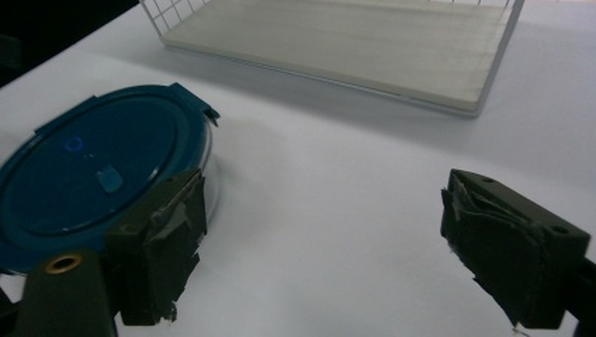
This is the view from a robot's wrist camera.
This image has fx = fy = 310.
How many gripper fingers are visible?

There are two gripper fingers.

Okay, how far behind the spot at pixel (158, 280) does the container near (99, 172) sit? I need it in mm. Tell me briefly.

Around 117 millimeters, I think.

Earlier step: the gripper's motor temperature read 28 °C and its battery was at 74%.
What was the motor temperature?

28 °C

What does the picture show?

A black gripper is over a white surface, with a teal-lidded container on the left and a white wire rack with a pale flat base at the top.

Of the spot at pixel (477, 49) and the spot at pixel (280, 250), which has the smaller depth? Answer in a sentence.

That would be the spot at pixel (280, 250).

